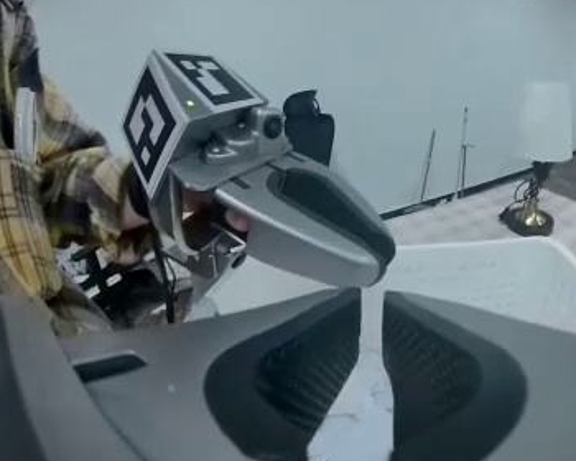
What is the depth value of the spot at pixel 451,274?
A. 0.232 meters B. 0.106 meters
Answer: A. 0.232 meters
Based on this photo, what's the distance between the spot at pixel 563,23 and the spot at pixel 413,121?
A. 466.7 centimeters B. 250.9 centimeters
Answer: B. 250.9 centimeters
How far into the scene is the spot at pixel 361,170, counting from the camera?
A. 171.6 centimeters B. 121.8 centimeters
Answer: A. 171.6 centimeters
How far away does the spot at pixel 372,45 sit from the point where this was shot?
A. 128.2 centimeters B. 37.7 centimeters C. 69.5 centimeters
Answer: A. 128.2 centimeters
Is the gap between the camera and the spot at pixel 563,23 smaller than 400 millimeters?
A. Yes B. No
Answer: B. No
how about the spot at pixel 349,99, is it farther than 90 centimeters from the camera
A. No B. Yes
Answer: B. Yes
